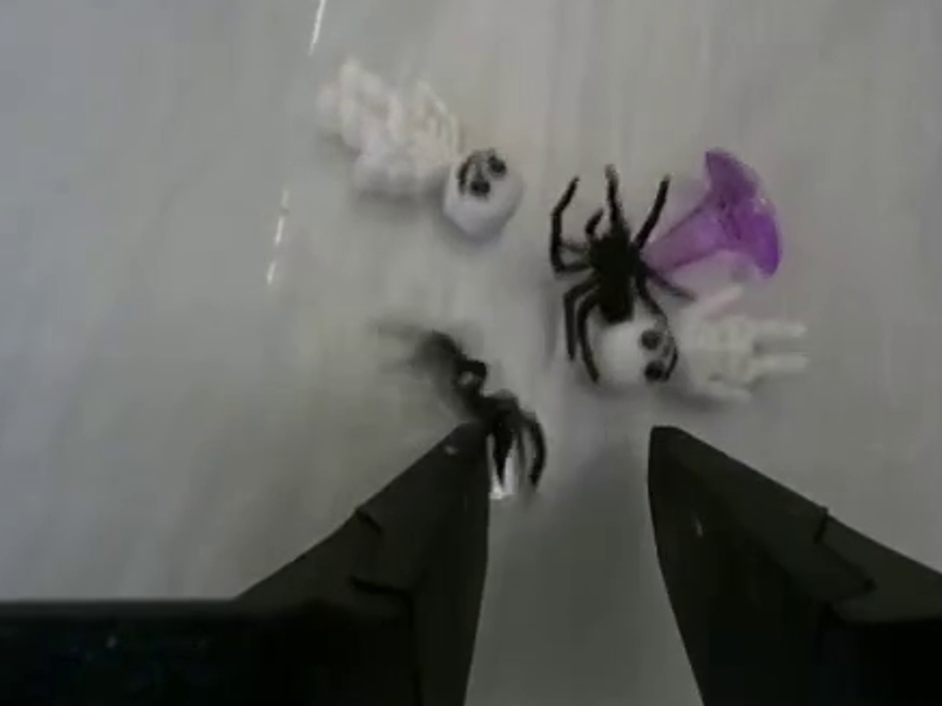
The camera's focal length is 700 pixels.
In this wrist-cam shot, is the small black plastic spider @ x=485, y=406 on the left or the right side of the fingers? left
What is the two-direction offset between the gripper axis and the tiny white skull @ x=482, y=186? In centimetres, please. left by 1.4 centimetres, up by 3.9 centimetres
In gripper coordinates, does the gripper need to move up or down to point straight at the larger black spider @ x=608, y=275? up
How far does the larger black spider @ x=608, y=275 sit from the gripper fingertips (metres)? 0.030 metres
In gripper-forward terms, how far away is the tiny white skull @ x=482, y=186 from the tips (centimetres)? 1.7 centimetres
